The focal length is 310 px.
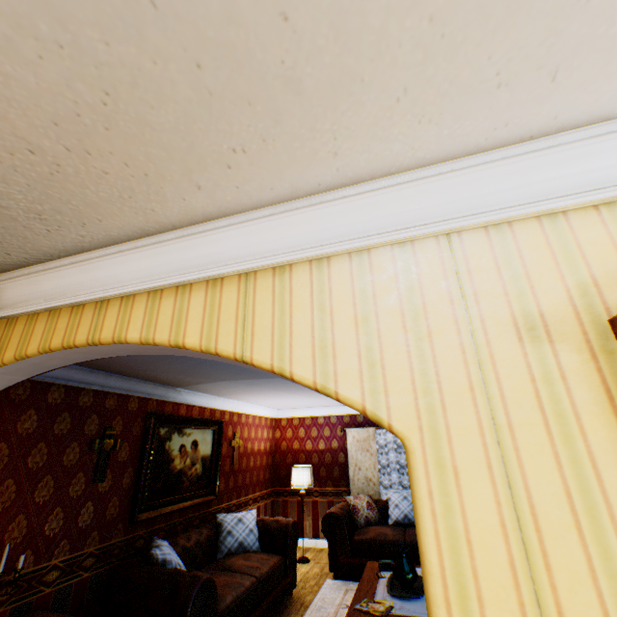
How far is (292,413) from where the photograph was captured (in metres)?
8.75

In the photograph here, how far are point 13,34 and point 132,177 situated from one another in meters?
0.43

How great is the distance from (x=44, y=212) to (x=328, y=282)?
1203 mm

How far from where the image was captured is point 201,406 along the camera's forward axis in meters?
5.85

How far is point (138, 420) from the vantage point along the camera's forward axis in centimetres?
444

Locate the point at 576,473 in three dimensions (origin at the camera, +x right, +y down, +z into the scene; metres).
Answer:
(0.67, 0.42, 0.77)

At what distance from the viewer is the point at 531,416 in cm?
85

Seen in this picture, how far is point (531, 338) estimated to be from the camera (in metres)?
0.92

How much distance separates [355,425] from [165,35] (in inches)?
334

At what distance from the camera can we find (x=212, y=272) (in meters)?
1.35

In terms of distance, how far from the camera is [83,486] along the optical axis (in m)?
3.59

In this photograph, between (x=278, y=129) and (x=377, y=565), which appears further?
(x=377, y=565)

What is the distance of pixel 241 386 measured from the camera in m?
5.17

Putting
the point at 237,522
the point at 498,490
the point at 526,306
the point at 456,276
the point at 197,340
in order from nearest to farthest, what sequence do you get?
the point at 498,490 < the point at 526,306 < the point at 456,276 < the point at 197,340 < the point at 237,522

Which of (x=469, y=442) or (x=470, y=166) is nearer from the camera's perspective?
(x=469, y=442)

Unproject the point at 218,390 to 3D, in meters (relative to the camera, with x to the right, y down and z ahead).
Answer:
(-1.63, 1.49, 5.57)

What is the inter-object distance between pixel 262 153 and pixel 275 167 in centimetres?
7

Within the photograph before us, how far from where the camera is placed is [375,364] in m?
1.03

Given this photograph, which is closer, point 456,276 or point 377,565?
point 456,276

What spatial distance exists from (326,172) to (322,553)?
27.5 ft

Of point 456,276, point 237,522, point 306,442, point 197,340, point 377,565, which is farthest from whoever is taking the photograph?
point 306,442

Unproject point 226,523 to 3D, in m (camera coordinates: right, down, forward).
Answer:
(-1.40, 3.63, 5.22)

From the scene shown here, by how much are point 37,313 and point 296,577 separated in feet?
19.4
